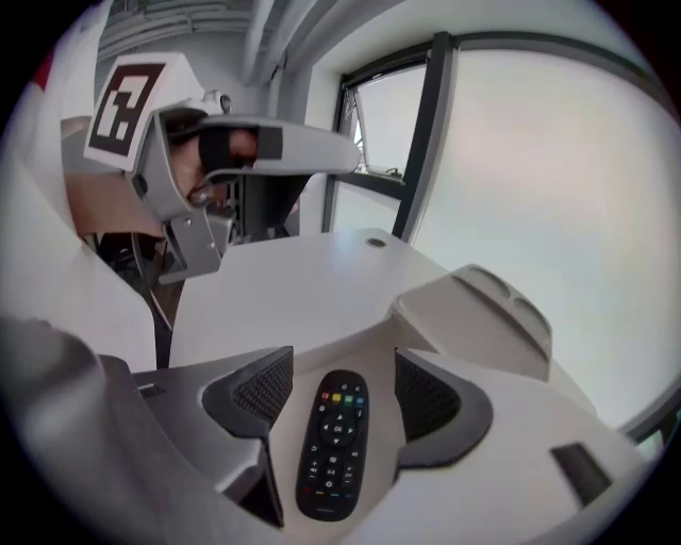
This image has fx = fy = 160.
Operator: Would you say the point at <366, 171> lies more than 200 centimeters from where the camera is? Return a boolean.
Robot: False
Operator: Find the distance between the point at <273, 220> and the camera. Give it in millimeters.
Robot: Approximately 147 millimeters.
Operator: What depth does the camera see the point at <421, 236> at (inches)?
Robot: It's about 32.2 inches away.
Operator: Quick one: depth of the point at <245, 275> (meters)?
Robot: Close to 0.294 meters.
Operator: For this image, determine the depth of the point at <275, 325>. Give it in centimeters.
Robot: 22.0 centimeters from the camera.
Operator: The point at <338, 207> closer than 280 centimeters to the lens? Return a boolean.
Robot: True
